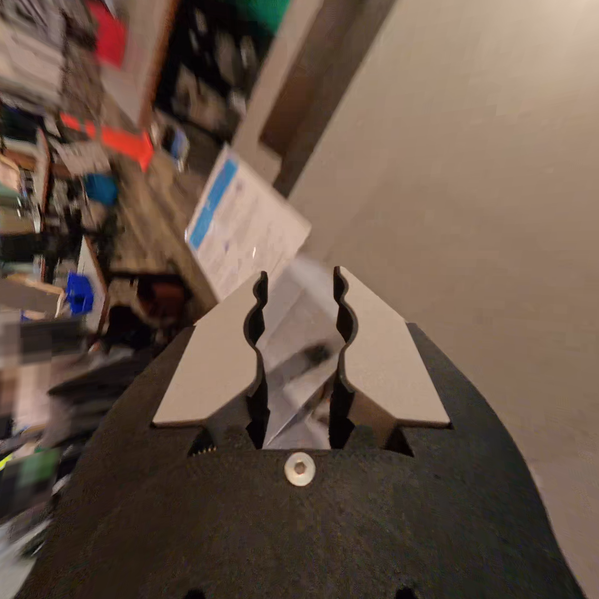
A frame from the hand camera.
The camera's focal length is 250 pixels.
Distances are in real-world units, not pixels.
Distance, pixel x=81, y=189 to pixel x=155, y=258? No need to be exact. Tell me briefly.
Just about 3.0 m.

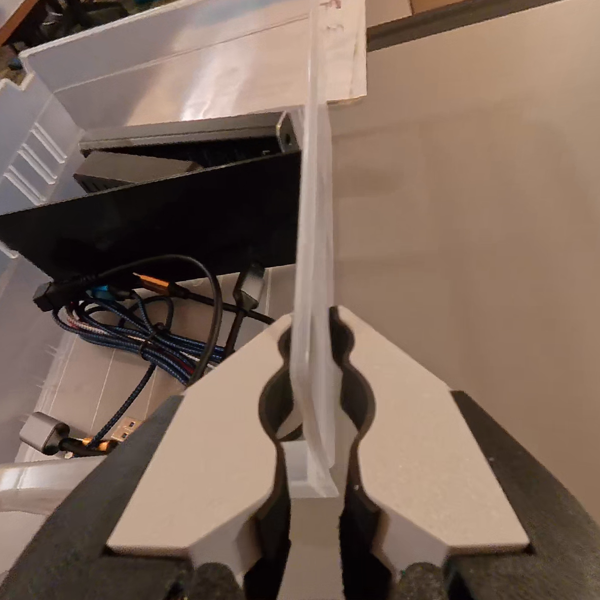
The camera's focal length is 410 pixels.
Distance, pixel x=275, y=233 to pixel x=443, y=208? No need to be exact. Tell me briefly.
Just about 0.1 m.

